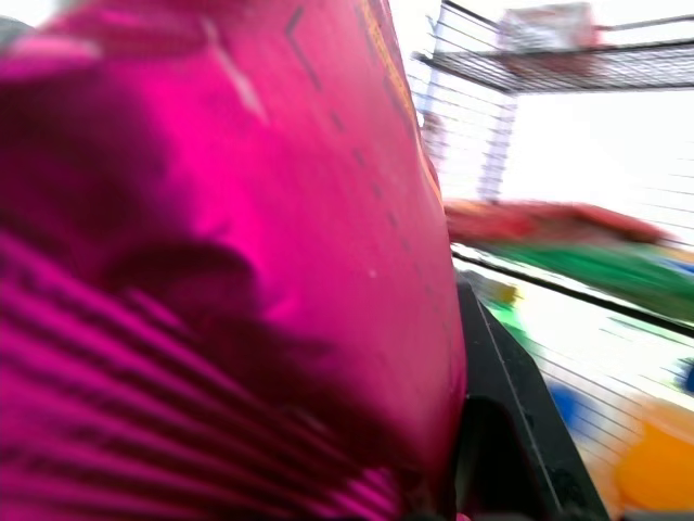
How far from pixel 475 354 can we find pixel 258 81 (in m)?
0.05

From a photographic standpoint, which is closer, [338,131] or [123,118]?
[123,118]

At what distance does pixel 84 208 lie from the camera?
0.114 ft

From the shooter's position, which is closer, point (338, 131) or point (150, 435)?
point (150, 435)

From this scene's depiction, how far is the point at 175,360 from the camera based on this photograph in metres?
0.04

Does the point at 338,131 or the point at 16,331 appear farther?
the point at 338,131

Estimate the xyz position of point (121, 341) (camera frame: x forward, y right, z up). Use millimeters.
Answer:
(36, -18, -7)

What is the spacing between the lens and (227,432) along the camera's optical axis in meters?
0.04

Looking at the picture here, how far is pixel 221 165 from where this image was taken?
3.9 centimetres

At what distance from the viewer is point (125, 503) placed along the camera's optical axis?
1.43 inches

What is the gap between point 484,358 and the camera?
0.07m

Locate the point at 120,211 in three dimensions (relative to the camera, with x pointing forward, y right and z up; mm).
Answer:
(35, -18, 4)

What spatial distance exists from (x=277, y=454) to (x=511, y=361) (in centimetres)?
4.6

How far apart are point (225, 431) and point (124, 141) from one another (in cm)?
2.7

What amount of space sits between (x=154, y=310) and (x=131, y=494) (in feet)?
0.05

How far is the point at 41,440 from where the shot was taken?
33 mm

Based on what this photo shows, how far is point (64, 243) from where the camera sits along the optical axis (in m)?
0.04

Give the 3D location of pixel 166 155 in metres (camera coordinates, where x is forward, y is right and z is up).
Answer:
(0.036, -0.015, 0.009)

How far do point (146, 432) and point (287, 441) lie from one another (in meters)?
0.01

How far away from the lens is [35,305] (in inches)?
1.32
